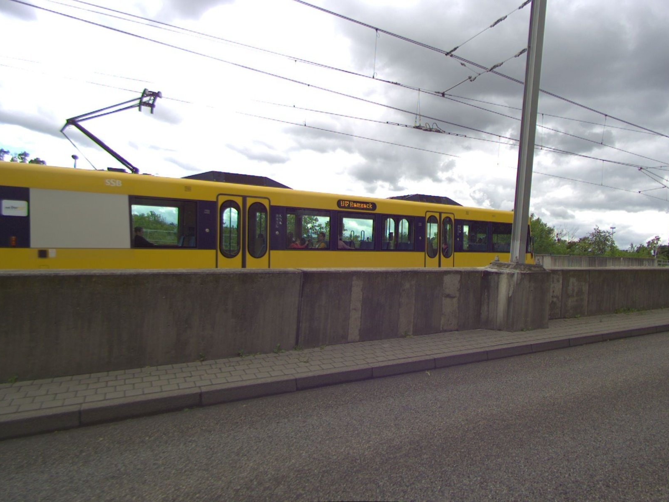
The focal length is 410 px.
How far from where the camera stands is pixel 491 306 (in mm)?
7260

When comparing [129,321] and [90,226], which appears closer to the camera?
[129,321]

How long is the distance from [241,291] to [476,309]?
4.24m

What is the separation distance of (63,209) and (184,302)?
19.9 feet

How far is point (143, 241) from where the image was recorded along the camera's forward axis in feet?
40.7

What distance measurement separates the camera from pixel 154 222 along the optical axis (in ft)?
40.9

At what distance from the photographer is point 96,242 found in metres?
9.68

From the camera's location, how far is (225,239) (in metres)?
11.6

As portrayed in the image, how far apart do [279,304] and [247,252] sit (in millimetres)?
6138

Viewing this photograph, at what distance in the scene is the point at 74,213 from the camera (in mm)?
9432

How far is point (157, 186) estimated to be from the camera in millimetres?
10251

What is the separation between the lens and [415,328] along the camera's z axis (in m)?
6.69

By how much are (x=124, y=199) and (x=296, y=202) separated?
15.8 feet

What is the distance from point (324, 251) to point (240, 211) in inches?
109

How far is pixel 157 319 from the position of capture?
490cm

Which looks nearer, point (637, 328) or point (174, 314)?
point (174, 314)

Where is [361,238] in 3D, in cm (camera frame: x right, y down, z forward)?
(103, -46, 1556)

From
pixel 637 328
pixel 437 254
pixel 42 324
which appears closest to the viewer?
pixel 42 324

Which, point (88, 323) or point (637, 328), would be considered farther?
point (637, 328)

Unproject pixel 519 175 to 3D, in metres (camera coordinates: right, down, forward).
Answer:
(3.59, -1.40, 7.74)

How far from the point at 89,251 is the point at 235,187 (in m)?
3.63

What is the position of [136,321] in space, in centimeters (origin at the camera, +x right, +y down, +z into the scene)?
(-222, 76, 480)

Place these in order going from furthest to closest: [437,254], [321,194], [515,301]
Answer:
[437,254]
[321,194]
[515,301]
